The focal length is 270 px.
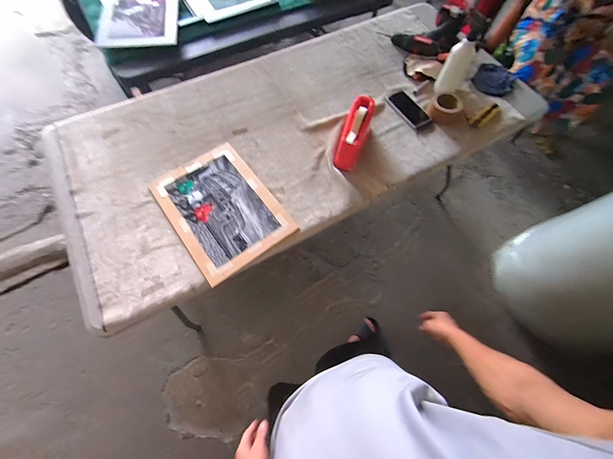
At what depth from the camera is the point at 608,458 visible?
0.185 metres

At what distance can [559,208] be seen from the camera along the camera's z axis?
177.1 centimetres

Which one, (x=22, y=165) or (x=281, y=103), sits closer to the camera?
(x=281, y=103)

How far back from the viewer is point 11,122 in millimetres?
1862

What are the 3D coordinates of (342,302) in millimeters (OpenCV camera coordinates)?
(196, 393, 1468)

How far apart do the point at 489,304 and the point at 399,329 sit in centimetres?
49.8

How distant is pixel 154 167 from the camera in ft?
2.696

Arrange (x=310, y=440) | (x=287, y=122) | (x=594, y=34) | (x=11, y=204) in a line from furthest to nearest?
(x=11, y=204), (x=594, y=34), (x=287, y=122), (x=310, y=440)

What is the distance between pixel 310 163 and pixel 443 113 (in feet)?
1.582

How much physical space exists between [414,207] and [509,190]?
0.762 m

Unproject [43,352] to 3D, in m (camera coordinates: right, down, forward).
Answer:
(-1.239, 0.582, 1.281)

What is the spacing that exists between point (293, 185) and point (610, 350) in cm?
150.8

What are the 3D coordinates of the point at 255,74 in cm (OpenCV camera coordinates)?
(-18.8, -57.7, 100.8)

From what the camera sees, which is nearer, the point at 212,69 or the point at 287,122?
the point at 287,122

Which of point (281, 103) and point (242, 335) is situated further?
point (242, 335)

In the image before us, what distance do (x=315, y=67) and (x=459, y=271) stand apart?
126.6cm

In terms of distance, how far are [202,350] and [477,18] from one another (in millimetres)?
1620

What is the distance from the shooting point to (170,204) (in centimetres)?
76.5

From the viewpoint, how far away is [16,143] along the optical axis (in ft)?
5.862

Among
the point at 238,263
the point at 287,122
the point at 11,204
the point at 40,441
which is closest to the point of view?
the point at 238,263

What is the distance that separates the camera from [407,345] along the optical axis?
1.383m

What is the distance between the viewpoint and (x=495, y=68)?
1031 millimetres

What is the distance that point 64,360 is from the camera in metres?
1.269
